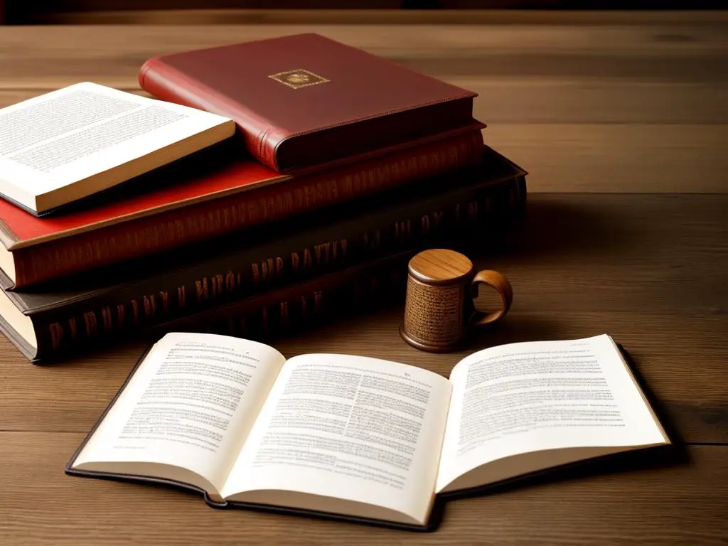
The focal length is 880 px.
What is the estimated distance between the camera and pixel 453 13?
228 cm

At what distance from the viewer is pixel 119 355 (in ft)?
3.11

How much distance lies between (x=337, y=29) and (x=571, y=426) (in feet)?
4.66

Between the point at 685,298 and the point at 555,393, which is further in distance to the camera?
the point at 685,298

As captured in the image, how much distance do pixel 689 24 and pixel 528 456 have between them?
1.61m

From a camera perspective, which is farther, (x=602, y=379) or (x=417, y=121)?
(x=417, y=121)

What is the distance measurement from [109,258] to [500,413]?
1.45ft

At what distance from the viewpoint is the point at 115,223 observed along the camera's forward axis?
3.00 feet

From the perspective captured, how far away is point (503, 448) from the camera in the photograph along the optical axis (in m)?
0.77

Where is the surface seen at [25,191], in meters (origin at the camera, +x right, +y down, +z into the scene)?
(-0.35, -0.08, 0.90)

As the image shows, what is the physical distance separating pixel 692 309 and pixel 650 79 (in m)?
0.83

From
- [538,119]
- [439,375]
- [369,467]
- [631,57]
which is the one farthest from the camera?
[631,57]

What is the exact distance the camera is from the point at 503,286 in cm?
96

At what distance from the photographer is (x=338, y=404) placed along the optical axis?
825mm

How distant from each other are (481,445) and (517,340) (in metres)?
0.23

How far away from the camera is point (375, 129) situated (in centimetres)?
106

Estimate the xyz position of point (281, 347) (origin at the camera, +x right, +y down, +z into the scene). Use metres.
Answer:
(-0.09, 0.08, 0.98)

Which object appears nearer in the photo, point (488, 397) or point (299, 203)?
point (488, 397)

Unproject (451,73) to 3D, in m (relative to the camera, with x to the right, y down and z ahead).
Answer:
(0.17, -0.40, 1.74)

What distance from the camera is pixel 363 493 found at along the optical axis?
2.39ft

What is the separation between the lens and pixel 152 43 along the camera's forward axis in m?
1.92

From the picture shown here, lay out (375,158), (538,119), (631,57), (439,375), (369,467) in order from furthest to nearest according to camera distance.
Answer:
1. (631,57)
2. (538,119)
3. (375,158)
4. (439,375)
5. (369,467)

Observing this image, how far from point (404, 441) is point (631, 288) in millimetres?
445
